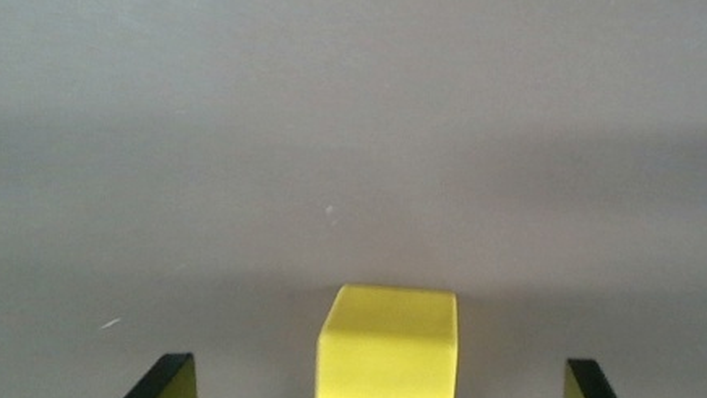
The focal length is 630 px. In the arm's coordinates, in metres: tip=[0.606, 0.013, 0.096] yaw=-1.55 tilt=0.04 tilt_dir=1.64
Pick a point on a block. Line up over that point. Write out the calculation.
Block: pixel (388, 374)
Spot straight below the gripper: (408, 259)
Gap right in the image ≈ -0.005 m
Gap up in the image ≈ -0.027 m
Image right, in the arm's axes = (cos(yaw), sin(yaw)) = (cos(-1.55), sin(-1.55)) = (0.021, -1.000)
Image up, in the arm's axes = (-sin(yaw), cos(yaw)) = (1.000, 0.021)
Move = gap right · image right + gap up · image up = -0.005 · (0.021, -1.000) + (-0.027) · (1.000, 0.021) = (-0.027, 0.004) m
New position = tip + move = (0.606, 0.013) + (-0.027, 0.004) = (0.579, 0.017) m
Length of the move = √((-0.027)² + 0.004²) = 0.027 m
Lined up before moving (within 0.02 m)? 0.027 ≥ 0.02, so no
